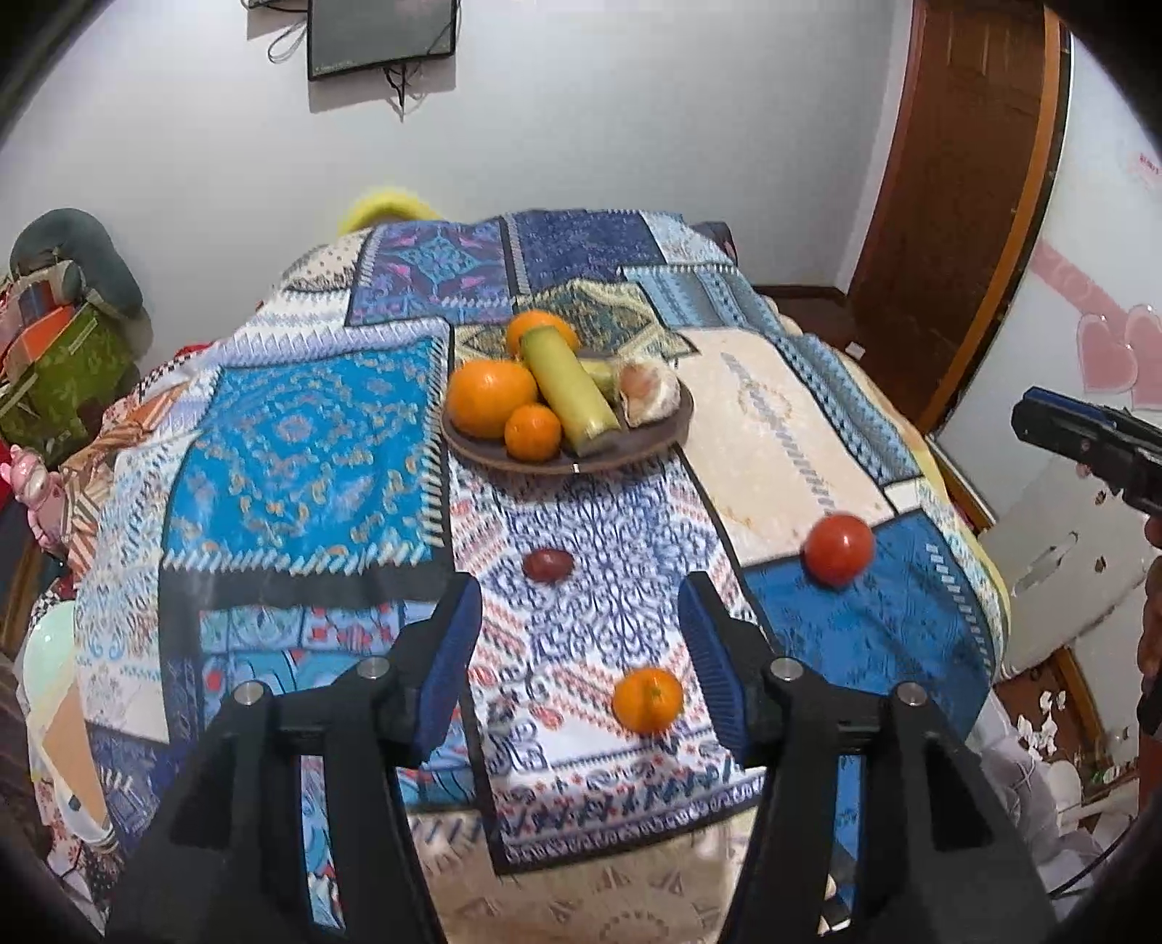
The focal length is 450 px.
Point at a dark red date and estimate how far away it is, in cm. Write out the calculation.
Location: (549, 565)
Opposite edges: (522, 566), (574, 566)
Apparent span = 574 − 522 = 52 px
Actual span ≈ 3.0 cm
Distance from the camera = focal length × actual span ÷ apparent span = 450 × 3.0 ÷ 52 = 26.0 cm
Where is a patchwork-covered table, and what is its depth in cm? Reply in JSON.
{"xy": [306, 451], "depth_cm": 28.9}
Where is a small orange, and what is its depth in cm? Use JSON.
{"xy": [648, 699], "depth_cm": 18.3}
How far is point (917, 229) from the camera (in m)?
1.341
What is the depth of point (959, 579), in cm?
25.6
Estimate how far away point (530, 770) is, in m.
0.172
